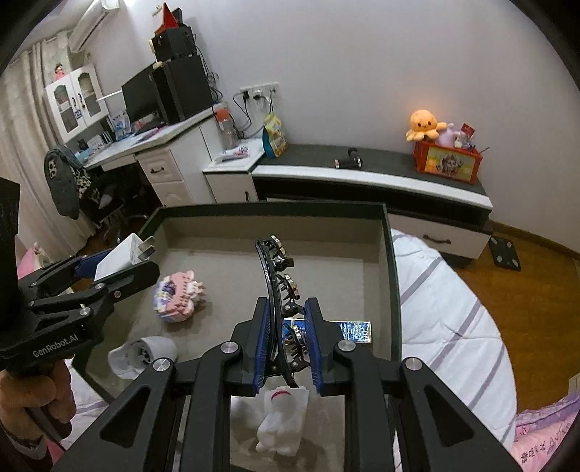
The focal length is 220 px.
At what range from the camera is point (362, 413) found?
0.045 metres

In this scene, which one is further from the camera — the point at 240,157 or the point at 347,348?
the point at 240,157

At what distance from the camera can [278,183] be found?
1032 millimetres

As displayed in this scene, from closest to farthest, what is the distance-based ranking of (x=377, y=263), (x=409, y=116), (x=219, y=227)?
(x=377, y=263) → (x=219, y=227) → (x=409, y=116)

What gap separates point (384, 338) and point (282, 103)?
1.259 meters

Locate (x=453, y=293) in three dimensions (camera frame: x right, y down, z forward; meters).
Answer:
(0.168, 0.045, 0.175)

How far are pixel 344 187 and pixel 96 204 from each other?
1.755 metres

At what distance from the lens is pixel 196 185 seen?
110.6 cm

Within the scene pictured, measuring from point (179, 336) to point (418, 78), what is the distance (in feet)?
4.132

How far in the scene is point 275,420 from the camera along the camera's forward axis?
0.326ft

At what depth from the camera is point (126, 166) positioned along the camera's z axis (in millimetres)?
1480

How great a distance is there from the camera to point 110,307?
9.8 centimetres

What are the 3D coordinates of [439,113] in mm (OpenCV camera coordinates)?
(772, -676, 765)

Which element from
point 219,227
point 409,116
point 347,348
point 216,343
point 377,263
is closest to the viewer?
point 347,348

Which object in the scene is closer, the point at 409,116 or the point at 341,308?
the point at 341,308

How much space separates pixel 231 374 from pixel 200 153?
1.234 metres

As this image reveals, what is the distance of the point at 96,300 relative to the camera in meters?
0.090

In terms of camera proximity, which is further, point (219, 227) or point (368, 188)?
point (368, 188)

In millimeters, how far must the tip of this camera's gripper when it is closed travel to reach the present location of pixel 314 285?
90

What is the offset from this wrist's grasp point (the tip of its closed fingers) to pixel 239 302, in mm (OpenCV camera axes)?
(-47, 16, 86)

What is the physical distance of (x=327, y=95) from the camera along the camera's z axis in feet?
3.095

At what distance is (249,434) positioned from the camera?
12.8 cm

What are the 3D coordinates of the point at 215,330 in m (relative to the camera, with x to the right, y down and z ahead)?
(-0.067, 0.077, 0.197)

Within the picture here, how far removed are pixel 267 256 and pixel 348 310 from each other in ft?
0.350

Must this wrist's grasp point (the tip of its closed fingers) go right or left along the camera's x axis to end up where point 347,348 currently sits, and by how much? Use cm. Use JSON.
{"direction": "right", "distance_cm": 2.1}

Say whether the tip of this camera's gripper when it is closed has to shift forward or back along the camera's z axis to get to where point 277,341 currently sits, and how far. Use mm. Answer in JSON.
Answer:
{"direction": "back", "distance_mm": 29}

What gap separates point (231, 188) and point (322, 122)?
2.019 feet
